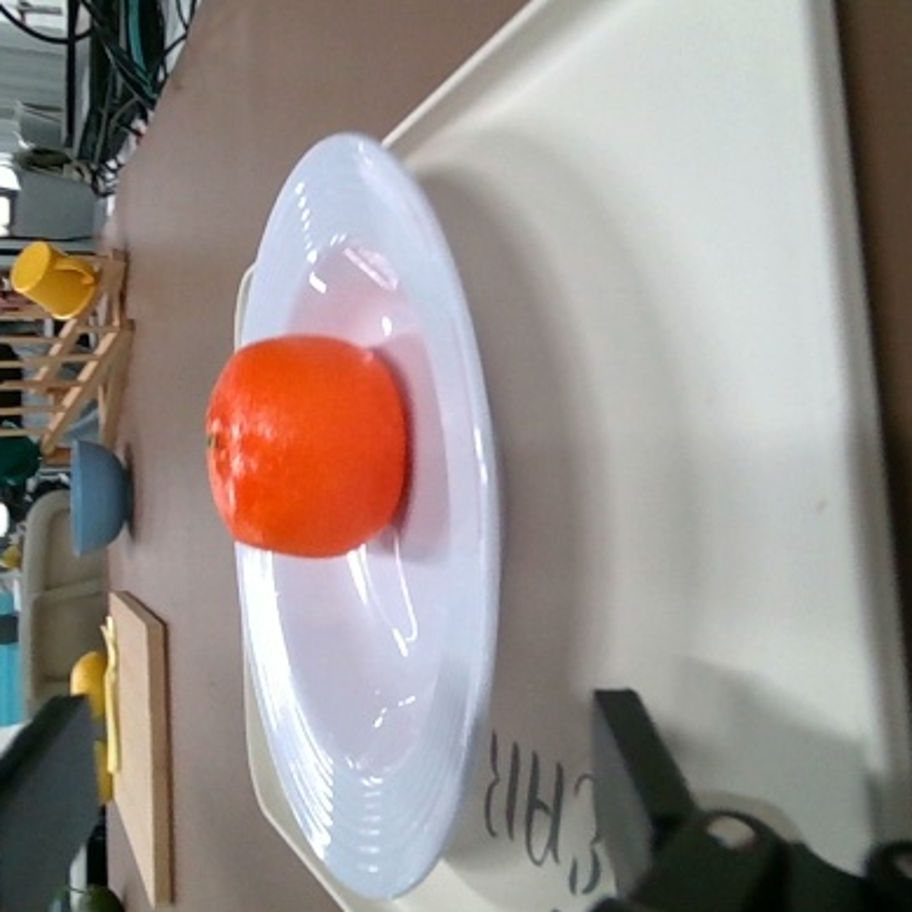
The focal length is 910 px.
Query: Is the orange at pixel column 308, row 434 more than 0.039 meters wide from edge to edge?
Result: yep
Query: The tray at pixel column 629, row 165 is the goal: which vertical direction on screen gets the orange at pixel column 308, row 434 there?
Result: up
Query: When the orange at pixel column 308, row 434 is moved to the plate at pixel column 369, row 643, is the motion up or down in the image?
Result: down
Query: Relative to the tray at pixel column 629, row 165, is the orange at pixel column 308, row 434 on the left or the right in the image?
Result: left
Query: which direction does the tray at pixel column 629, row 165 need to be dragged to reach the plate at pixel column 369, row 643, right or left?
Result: left
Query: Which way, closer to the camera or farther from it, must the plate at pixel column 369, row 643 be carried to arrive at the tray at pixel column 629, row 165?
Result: closer
